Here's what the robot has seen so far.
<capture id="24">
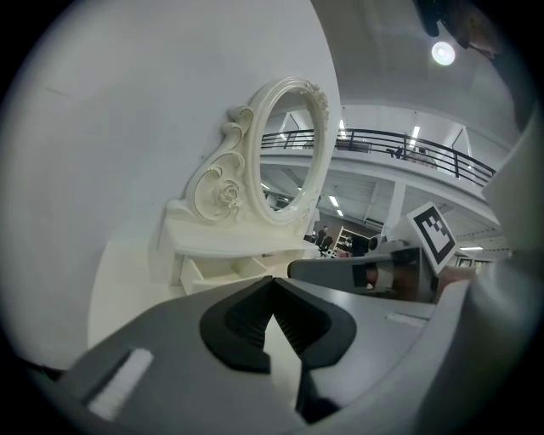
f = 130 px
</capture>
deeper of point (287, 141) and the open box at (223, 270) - Point (287, 141)
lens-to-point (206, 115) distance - 0.24 m
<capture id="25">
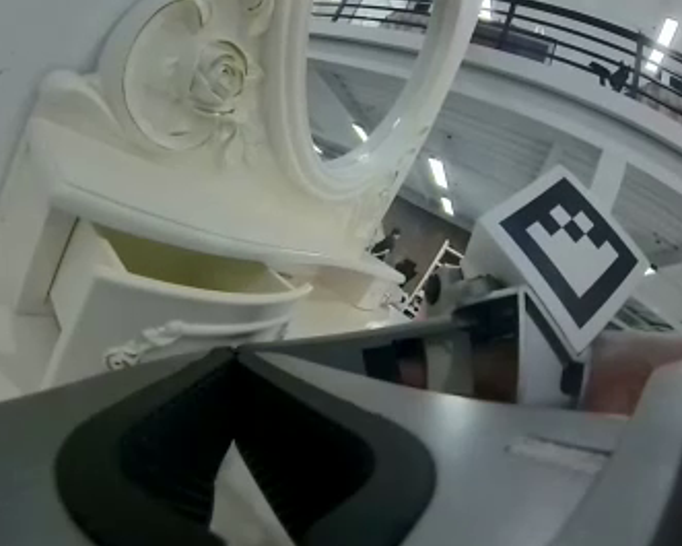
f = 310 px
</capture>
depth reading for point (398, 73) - 2.86 m
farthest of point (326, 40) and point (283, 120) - Point (326, 40)
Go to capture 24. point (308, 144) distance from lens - 3.65 m
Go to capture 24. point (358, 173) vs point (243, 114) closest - Point (243, 114)
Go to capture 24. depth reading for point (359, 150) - 2.57 m
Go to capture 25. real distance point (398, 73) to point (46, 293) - 3.49 m
